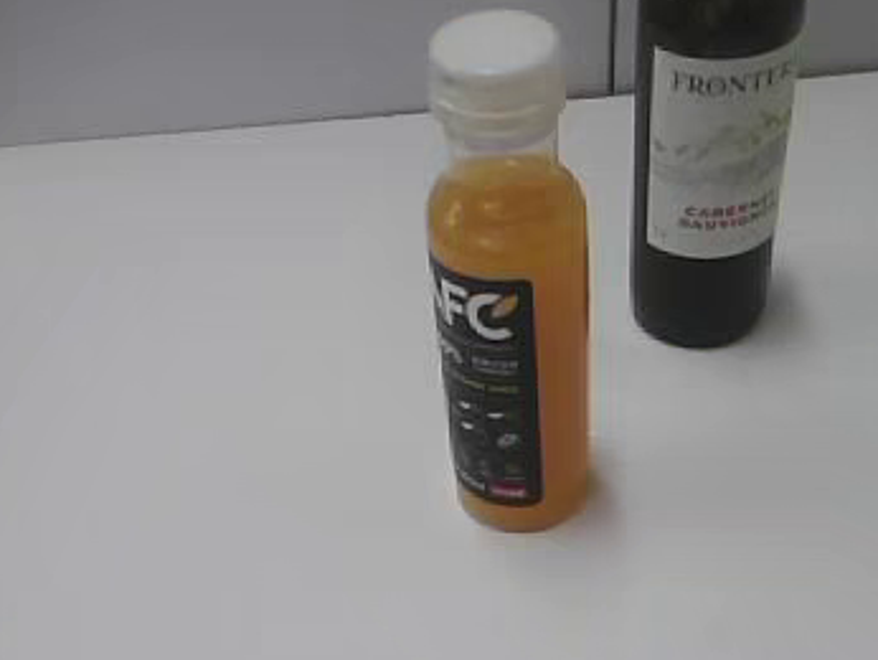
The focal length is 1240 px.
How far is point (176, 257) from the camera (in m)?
0.600
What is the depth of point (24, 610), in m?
0.453
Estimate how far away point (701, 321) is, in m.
0.529
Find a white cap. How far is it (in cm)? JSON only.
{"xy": [496, 62], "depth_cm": 34.1}
